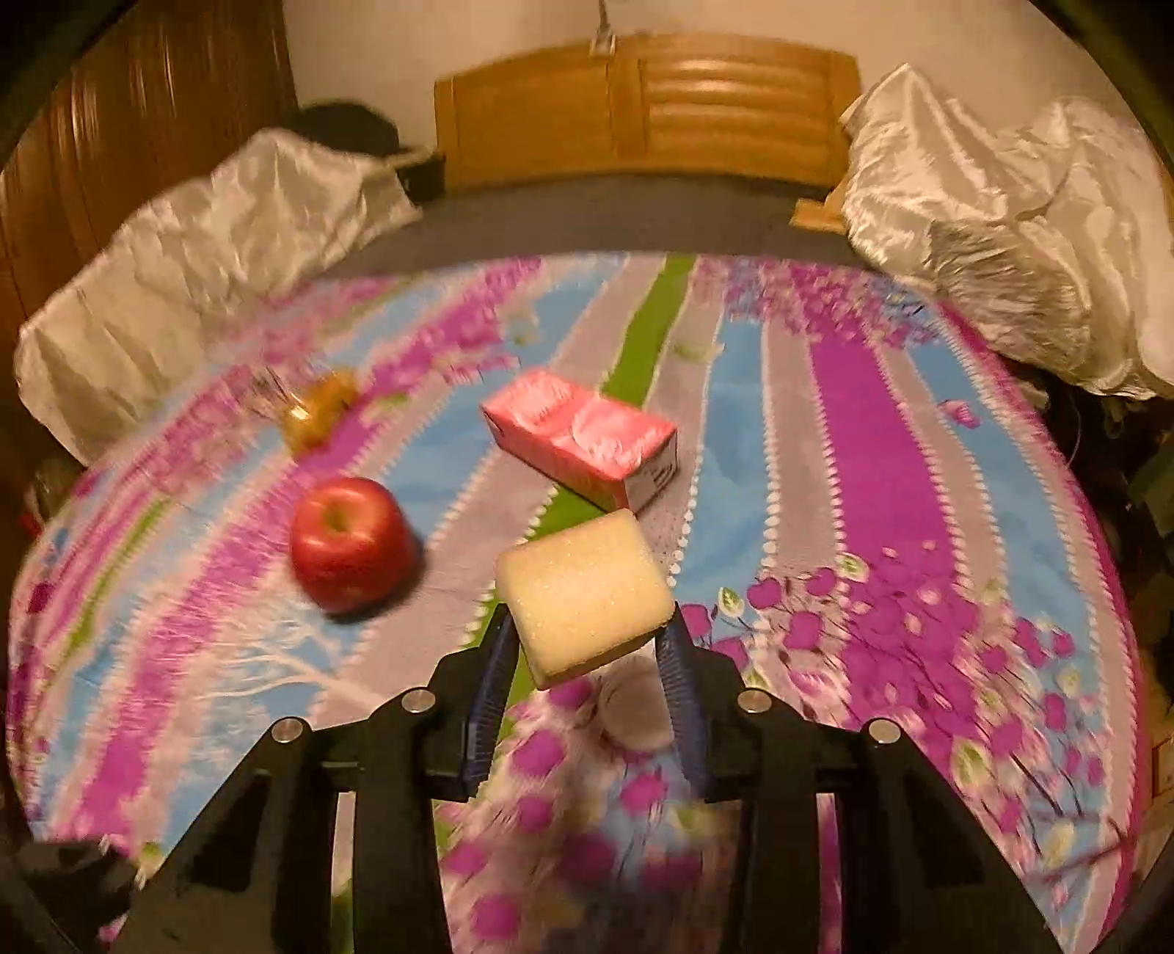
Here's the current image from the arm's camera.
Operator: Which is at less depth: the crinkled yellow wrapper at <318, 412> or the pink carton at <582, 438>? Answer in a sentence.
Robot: Of the crinkled yellow wrapper at <318, 412> and the pink carton at <582, 438>, the shallower in depth is the pink carton.
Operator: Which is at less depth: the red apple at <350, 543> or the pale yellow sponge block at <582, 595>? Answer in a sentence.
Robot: Of the red apple at <350, 543> and the pale yellow sponge block at <582, 595>, the shallower in depth is the pale yellow sponge block.
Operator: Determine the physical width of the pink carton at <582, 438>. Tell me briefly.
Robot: For the pink carton at <582, 438>, the width is 6.5cm.
